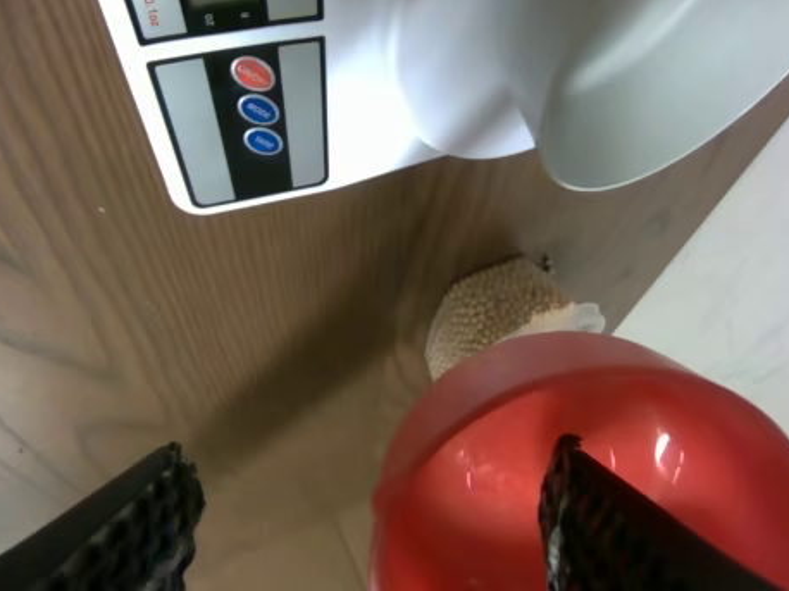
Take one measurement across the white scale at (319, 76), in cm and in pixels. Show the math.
Actual size ≈ 22.0 cm
Opposite edges: (133, 92), (767, 92)
Size in the image = 767 - 133 = 634 px
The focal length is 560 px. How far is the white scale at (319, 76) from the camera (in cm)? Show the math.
Depth = focal length * actual size / size in the image = 560 * 22.0 / 634 = 19.4 cm
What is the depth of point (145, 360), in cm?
32.1
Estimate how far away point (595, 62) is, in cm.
21.8
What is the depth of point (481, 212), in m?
0.350
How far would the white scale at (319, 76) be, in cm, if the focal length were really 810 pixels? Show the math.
Depth = focal length * actual size / size in the image = 810 * 22.0 / 634 = 28.1 cm
